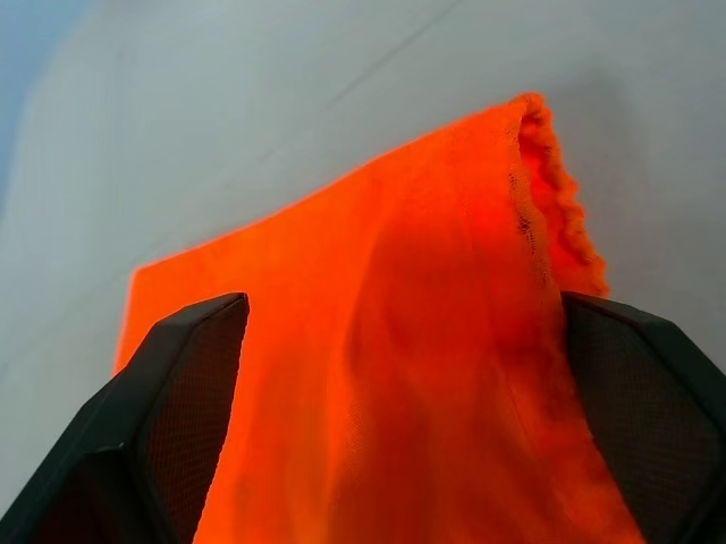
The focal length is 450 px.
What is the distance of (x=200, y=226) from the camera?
244mm

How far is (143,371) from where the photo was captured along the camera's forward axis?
0.217 feet

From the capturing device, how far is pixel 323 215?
0.485 feet

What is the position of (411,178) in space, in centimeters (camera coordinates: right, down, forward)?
(1.3, -2.5, 12.0)

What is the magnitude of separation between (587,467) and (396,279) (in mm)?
57

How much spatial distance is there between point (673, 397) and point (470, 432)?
42mm

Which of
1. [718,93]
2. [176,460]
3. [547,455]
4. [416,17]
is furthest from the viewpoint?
[416,17]

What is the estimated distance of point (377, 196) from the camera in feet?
0.430

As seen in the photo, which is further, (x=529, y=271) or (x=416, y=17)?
(x=416, y=17)

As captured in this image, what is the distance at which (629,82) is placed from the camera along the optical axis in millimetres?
127

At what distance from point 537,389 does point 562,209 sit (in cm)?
4.5

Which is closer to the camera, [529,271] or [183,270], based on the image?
[529,271]

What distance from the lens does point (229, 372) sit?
0.091 meters

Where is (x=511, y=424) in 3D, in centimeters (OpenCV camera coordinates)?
(3.1, 3.2, 9.3)

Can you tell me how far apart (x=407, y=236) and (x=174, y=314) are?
5.8 centimetres

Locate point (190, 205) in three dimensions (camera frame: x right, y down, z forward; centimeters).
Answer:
(-9.9, -3.9, 25.6)

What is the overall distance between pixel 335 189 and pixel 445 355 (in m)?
0.076

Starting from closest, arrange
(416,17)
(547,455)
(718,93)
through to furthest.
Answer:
(547,455), (718,93), (416,17)

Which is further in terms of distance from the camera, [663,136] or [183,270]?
[183,270]

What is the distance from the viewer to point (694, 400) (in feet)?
0.201

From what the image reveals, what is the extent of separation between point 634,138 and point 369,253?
3.11 inches

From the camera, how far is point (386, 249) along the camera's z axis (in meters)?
0.116

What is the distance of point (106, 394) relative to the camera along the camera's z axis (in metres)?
0.063
